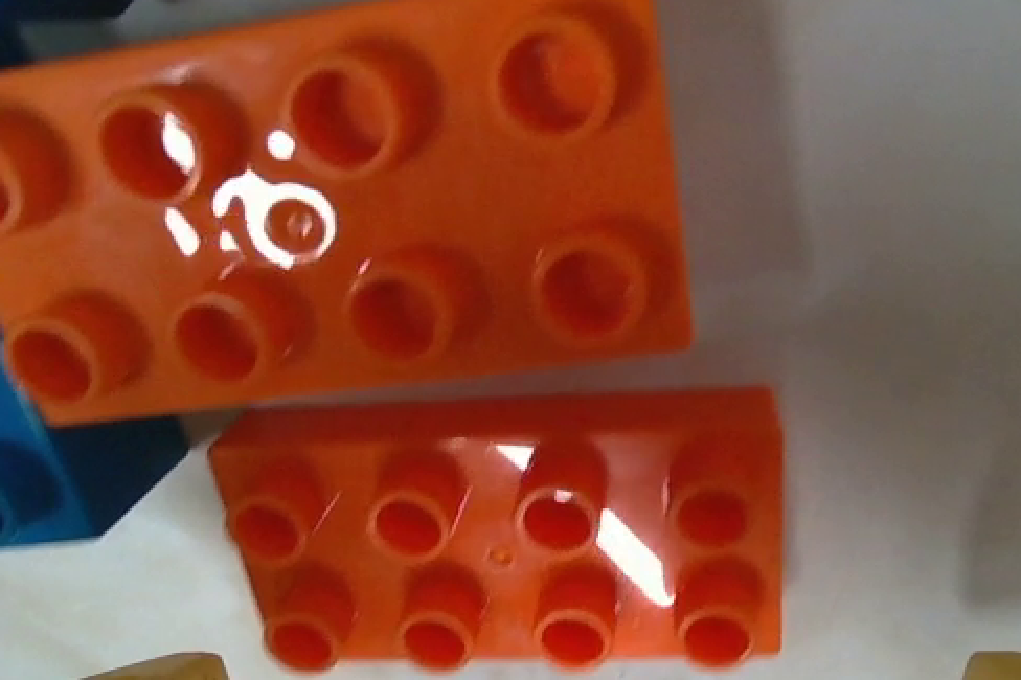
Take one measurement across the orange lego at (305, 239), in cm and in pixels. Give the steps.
True size ≈ 3.1 cm
Opposite edges: (277, 22), (325, 389)
Apparent size = √((325 − 277)² + (389 − 22)²) = 370 px
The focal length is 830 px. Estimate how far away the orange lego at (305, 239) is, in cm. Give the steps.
Distance = focal length × true size ÷ apparent size = 830 × 3.1 ÷ 370 = 7.0 cm
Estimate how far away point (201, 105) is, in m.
0.065
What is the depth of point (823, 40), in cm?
7.7
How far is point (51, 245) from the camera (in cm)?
7.2
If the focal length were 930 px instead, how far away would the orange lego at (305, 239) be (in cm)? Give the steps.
Distance = focal length × true size ÷ apparent size = 930 × 3.1 ÷ 370 = 7.8 cm
